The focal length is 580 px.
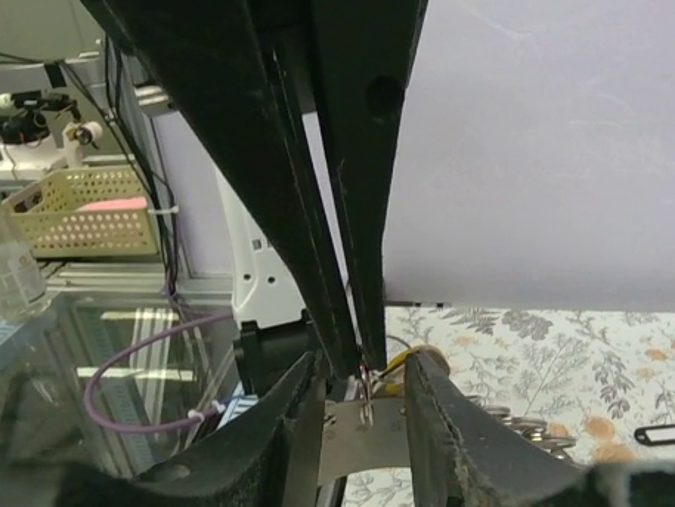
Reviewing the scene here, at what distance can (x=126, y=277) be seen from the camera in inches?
34.65

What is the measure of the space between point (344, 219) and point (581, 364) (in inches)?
21.66

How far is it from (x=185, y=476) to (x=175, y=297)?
78.0 centimetres

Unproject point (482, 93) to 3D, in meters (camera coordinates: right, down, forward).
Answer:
(0.167, -0.183, 0.668)

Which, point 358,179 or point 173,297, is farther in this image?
point 173,297

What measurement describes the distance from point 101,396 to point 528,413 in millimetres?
464

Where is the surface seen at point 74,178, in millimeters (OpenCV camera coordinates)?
(-497, -141, 1128)

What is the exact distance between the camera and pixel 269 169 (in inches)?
4.67

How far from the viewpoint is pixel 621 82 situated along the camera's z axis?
63.2 cm

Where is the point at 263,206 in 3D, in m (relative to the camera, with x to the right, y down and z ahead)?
(-0.015, -0.010, 0.124)

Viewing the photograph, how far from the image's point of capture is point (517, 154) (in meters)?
0.690

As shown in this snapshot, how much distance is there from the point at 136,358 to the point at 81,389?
0.071 metres

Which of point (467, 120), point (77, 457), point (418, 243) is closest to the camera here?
point (77, 457)

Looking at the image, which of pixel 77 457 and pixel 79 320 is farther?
pixel 79 320

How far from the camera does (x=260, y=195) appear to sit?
12.2cm

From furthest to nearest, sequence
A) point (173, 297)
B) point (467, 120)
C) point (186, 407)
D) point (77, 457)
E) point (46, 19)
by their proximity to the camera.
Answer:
point (46, 19) → point (173, 297) → point (467, 120) → point (186, 407) → point (77, 457)

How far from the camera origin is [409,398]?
0.125 meters

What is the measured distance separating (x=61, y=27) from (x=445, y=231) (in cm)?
207.9

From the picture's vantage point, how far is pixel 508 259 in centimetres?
75.3

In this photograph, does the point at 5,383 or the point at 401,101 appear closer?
the point at 401,101

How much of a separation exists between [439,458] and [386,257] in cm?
71.4

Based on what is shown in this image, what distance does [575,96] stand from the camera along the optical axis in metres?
0.648

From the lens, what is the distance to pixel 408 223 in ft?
2.493
